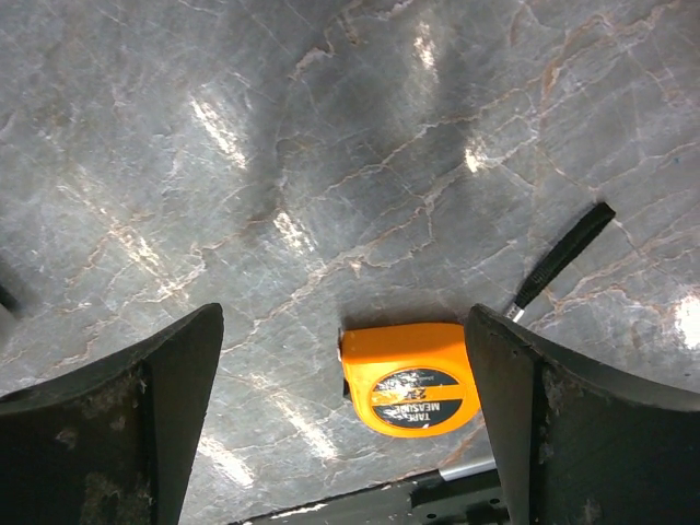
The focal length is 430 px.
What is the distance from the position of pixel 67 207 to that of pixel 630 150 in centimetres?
20.7

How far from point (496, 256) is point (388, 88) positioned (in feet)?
0.257

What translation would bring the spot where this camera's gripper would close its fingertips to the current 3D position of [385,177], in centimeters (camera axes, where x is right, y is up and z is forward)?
(1.6, 4.9, 0.5)

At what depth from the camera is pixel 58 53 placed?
13.3 cm

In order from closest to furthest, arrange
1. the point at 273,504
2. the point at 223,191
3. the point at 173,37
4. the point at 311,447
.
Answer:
the point at 173,37
the point at 223,191
the point at 311,447
the point at 273,504

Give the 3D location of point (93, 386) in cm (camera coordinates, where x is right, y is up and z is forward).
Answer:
(-4.8, -2.3, 8.0)

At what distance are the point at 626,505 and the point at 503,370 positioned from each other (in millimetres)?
46

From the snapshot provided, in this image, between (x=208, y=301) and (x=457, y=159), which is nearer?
(x=457, y=159)

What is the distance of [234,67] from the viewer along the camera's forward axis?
0.442 feet

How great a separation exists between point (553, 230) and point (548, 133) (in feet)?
0.128

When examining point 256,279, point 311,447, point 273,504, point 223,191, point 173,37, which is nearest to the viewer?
point 173,37

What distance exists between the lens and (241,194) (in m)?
0.159

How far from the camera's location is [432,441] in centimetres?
23.9

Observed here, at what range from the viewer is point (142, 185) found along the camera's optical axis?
15.8 centimetres

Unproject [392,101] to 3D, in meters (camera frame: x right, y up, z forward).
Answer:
(0.014, 0.053, 0.140)

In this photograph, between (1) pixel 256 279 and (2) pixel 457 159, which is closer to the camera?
(2) pixel 457 159

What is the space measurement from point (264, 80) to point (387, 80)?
0.130 feet

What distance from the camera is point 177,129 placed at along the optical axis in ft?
0.480

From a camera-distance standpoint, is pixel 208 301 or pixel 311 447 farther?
pixel 311 447

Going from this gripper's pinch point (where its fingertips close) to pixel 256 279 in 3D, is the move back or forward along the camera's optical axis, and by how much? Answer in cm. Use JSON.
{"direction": "forward", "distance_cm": 3.1}

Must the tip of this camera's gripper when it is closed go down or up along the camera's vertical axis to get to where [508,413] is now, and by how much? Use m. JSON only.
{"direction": "down", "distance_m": 0.022}

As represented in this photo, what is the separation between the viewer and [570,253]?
16.3 centimetres

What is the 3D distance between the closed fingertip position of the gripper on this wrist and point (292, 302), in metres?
0.043

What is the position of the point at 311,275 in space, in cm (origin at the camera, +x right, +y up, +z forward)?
(-1.5, -0.5, 17.8)

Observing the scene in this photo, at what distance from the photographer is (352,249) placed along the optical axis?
17.1 centimetres

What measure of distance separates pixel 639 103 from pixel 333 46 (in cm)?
10.1

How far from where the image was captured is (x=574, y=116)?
0.141m
